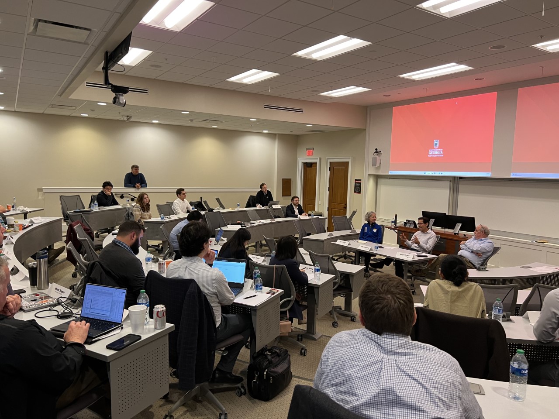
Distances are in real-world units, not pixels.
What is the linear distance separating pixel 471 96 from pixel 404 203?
3.22 m

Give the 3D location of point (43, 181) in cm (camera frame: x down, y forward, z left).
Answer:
(-80, 1070, 682)

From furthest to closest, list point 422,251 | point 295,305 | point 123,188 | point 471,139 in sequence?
point 123,188 → point 471,139 → point 422,251 → point 295,305

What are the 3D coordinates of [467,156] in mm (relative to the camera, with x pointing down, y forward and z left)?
(-1253, 8695, -4413)

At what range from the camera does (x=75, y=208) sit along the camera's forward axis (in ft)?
30.7

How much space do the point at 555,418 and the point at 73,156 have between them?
477 inches

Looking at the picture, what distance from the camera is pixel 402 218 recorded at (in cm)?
1056

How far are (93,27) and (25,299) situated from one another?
2716 mm

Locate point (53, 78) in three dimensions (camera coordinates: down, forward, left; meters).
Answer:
(-2.12, 6.01, 3.66)

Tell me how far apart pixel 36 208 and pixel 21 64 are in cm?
641

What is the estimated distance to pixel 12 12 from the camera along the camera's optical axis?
3412mm

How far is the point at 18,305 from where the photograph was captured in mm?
2625

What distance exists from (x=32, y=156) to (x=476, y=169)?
1169cm

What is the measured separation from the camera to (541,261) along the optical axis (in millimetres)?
7332

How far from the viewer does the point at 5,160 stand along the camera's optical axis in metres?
10.2

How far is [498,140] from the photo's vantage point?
8.06m

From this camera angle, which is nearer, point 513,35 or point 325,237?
point 513,35

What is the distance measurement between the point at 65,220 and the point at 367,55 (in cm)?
731

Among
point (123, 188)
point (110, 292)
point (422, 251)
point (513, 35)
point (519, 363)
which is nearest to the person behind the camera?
point (519, 363)

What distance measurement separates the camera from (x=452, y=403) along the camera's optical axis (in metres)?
1.31

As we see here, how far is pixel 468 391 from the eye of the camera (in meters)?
1.41

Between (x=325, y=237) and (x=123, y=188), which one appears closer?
(x=325, y=237)

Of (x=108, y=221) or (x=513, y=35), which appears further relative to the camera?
(x=108, y=221)
